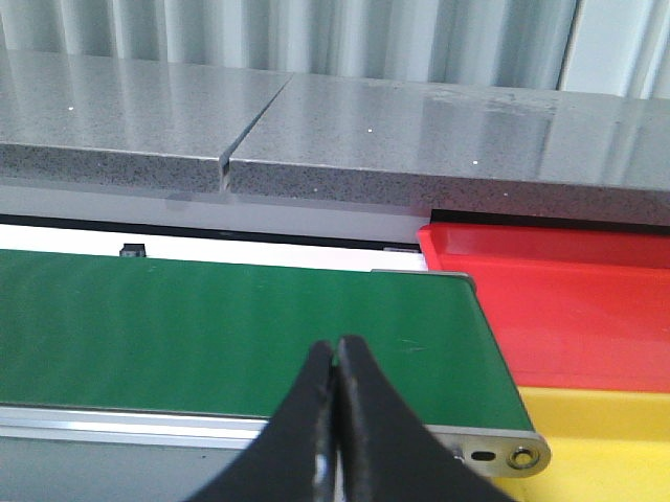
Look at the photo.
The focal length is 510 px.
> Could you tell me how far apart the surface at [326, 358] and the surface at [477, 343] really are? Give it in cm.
23cm
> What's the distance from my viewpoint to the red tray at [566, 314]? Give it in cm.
48cm
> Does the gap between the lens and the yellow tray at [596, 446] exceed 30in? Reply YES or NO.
NO
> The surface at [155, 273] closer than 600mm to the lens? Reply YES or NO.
YES
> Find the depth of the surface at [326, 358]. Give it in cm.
10cm
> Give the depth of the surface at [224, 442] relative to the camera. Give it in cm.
25cm
